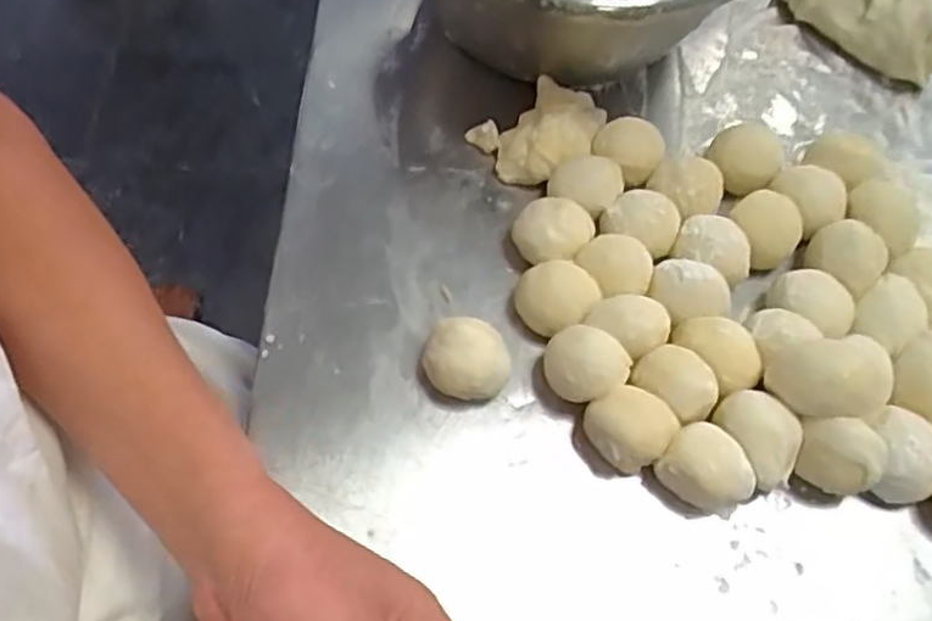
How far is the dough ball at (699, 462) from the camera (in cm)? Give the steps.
Opposite edges: (670, 442), (750, 499)
Actual size ≈ 4.9 cm
Apparent size = √((750 - 670)² + (499 - 442)²) = 98 px
Focal length ≈ 780 px
Distance = focal length × actual size / apparent size = 780 × 4.9 / 98 = 39.0 cm
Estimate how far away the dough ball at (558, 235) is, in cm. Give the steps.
Opposite edges: (510, 231), (595, 231)
Actual size ≈ 4.9 cm
Apparent size = 595 - 510 = 85 px
Distance = focal length × actual size / apparent size = 780 × 4.9 / 85 = 45.0 cm
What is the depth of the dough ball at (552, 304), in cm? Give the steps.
Opposite edges: (524, 326), (582, 268)
Actual size ≈ 4.6 cm
Apparent size = √((582 - 524)² + (326 - 268)²) = 82 px
Distance = focal length × actual size / apparent size = 780 × 4.6 / 82 = 43.8 cm
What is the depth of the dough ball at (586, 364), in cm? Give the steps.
Opposite edges: (542, 364), (632, 364)
Actual size ≈ 4.8 cm
Apparent size = 632 - 542 = 90 px
Distance = focal length × actual size / apparent size = 780 × 4.8 / 90 = 41.6 cm
